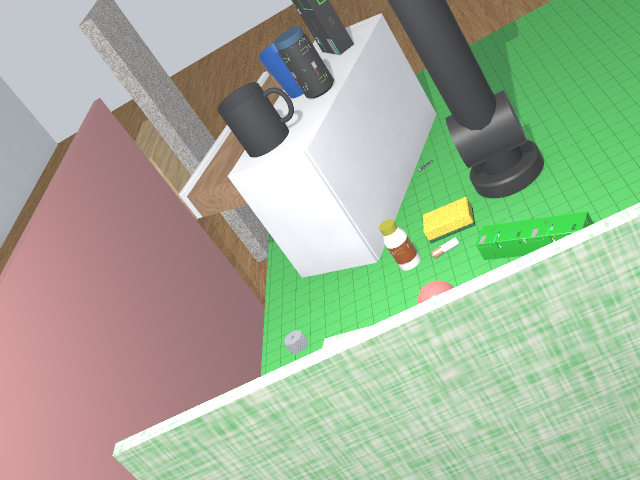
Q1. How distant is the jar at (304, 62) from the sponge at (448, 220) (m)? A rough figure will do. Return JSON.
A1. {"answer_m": 0.4}

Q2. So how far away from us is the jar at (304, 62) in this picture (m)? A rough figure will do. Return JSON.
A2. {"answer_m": 1.5}

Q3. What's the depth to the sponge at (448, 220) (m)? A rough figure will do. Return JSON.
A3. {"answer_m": 1.4}

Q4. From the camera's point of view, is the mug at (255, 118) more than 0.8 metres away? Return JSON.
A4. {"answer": true}

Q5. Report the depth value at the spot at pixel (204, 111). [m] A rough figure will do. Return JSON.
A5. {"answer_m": 4.9}

